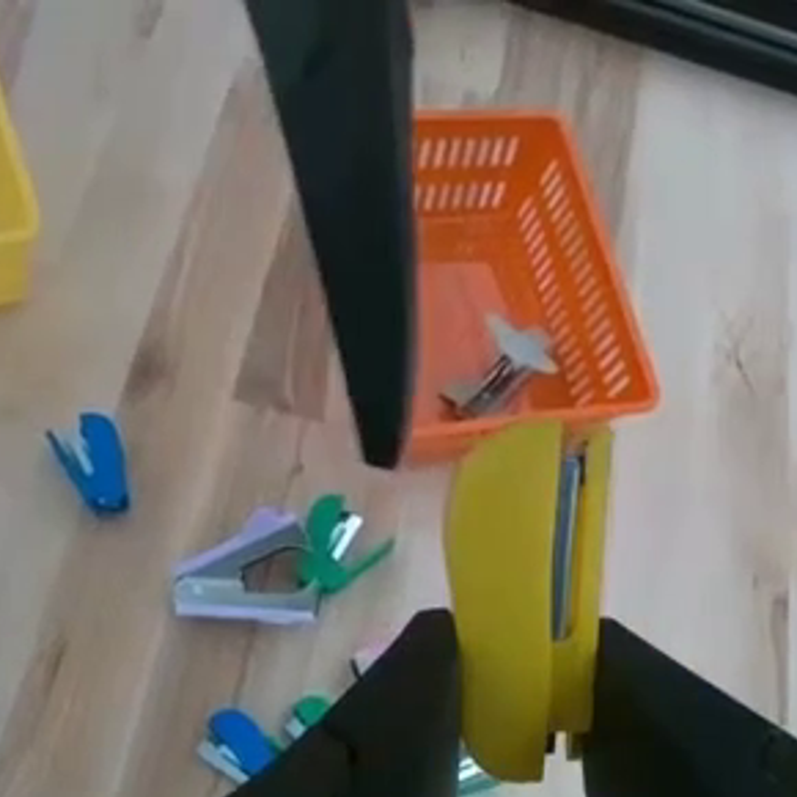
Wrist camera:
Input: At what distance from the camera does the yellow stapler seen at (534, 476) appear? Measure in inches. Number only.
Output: 3.7
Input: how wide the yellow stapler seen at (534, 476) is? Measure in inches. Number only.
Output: 0.6
